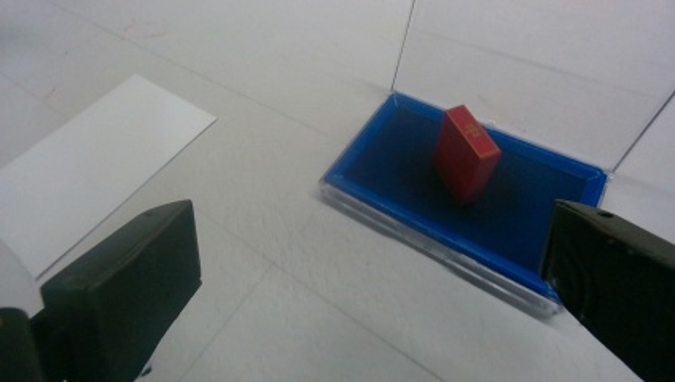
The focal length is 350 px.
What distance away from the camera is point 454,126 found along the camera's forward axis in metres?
0.164

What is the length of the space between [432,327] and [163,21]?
36.2 centimetres

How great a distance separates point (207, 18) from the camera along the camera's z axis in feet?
1.103

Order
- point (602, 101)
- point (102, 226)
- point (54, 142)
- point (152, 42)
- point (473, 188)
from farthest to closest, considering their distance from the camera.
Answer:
1. point (152, 42)
2. point (54, 142)
3. point (602, 101)
4. point (102, 226)
5. point (473, 188)

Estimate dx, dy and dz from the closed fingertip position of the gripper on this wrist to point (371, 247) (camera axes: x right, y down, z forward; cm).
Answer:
(1.1, 2.5, 8.0)

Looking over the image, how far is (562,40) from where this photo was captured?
0.272 m

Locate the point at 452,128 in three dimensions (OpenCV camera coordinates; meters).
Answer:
(0.056, -0.030, 0.166)

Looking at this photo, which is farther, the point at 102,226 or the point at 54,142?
the point at 54,142

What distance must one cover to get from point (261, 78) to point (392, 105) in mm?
115

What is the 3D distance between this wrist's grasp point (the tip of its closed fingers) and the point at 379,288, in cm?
8.2

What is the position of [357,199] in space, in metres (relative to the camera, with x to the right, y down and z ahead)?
(0.012, 0.005, 0.195)

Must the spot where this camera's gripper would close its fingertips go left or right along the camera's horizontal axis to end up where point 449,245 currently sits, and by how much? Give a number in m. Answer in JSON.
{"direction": "right", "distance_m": 0.048}

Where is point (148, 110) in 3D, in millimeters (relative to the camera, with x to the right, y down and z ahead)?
(-148, -63, 270)

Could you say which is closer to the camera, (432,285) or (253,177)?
(432,285)

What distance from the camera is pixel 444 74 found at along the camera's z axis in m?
0.263

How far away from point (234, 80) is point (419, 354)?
238 millimetres

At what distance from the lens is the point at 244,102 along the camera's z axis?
10.44 inches

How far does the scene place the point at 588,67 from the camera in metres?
0.254

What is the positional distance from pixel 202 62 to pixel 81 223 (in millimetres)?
160

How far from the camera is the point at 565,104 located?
23.7 cm

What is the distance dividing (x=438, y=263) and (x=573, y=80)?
0.179 metres

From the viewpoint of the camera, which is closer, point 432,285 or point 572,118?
point 432,285

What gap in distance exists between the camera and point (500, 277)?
0.552ft

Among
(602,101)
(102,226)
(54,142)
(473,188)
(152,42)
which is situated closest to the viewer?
(473,188)

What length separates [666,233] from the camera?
18.4 cm

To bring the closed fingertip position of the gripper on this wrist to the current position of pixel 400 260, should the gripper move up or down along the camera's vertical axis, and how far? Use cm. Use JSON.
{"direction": "down", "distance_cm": 3.1}

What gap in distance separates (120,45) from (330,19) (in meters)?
0.199
